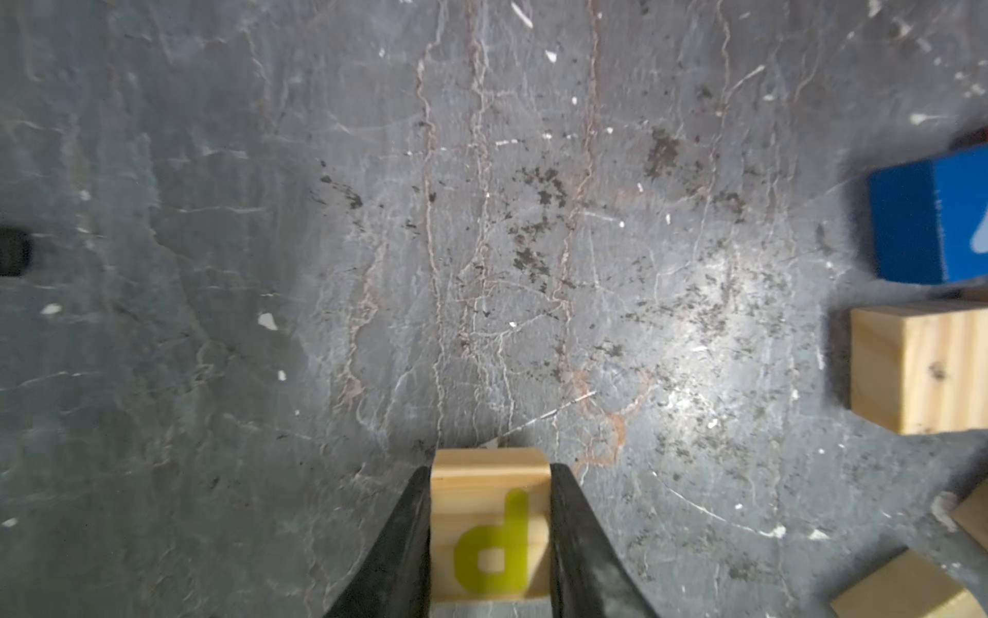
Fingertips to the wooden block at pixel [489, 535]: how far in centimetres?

1.4

